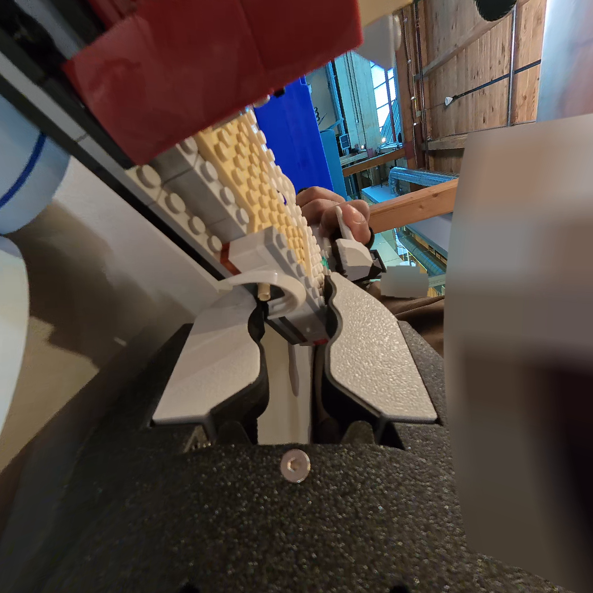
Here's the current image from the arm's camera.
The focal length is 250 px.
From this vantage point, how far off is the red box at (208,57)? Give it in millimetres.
Approx. 43mm.
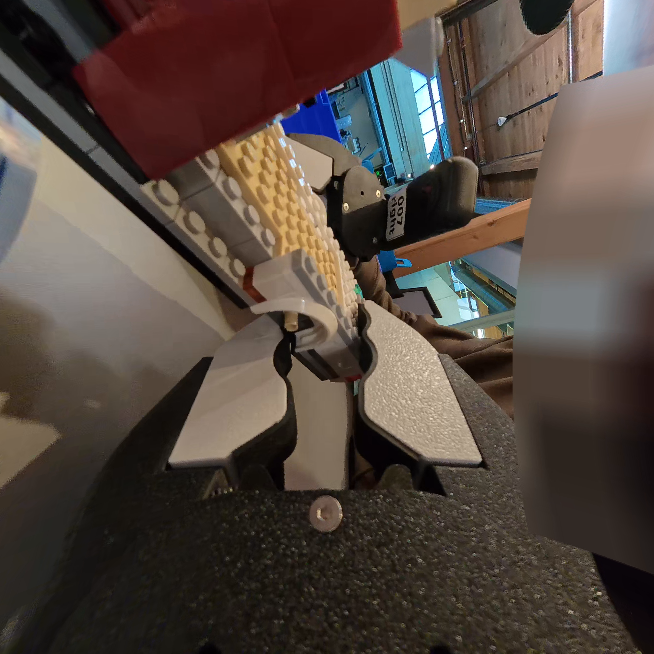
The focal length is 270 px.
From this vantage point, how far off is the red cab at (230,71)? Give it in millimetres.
Approx. 42mm.
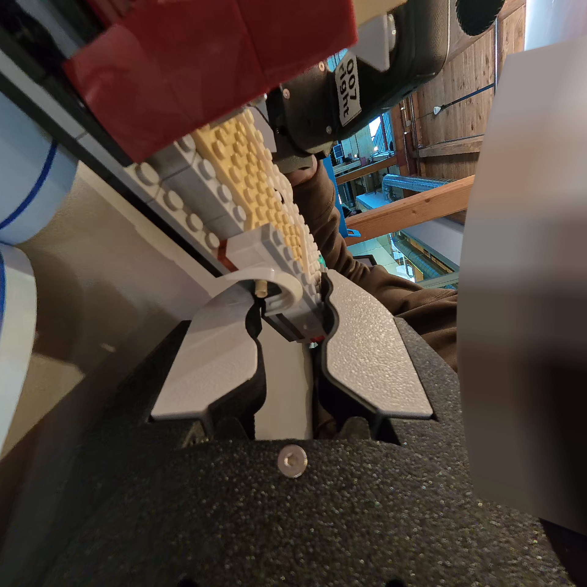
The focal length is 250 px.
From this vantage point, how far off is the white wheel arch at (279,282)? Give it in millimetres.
Approx. 85mm.
